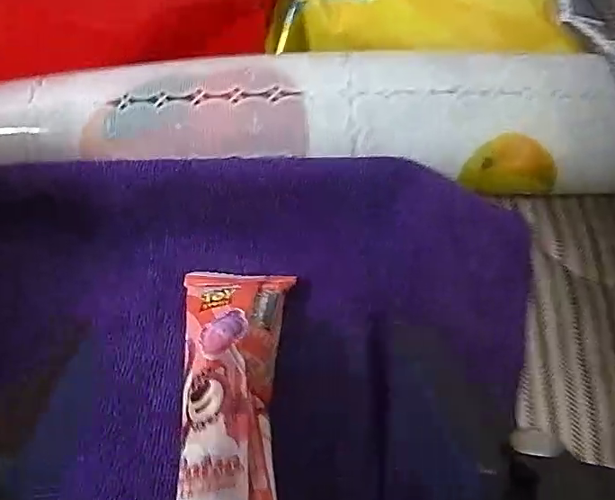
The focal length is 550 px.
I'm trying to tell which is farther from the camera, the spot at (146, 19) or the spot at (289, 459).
The spot at (146, 19).
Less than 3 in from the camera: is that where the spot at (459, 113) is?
No.
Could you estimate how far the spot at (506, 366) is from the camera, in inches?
6.4 in.
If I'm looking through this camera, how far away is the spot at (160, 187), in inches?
7.2 in.
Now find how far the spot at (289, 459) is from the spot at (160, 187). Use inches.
3.9 in.
